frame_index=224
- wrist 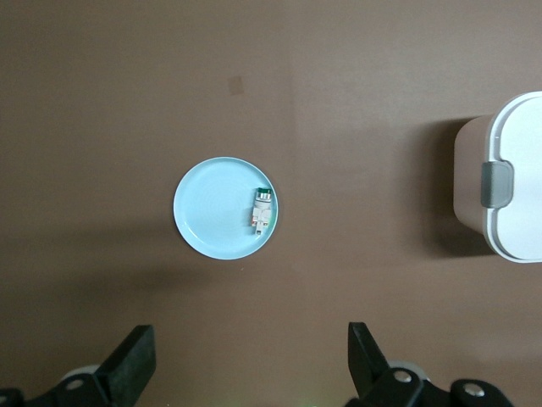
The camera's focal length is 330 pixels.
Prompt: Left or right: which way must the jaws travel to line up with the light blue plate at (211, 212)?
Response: left

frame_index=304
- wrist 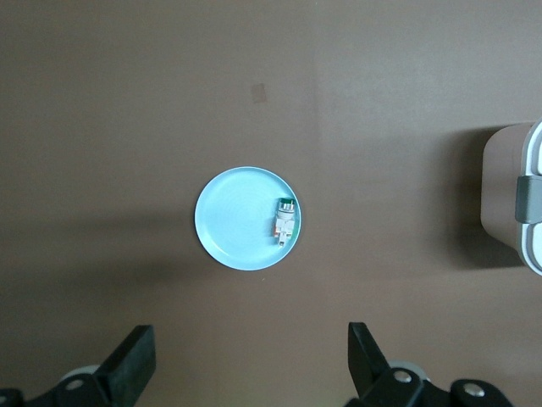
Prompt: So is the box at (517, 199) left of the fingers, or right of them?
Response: right

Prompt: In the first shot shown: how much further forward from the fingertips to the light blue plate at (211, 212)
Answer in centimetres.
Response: 43 cm

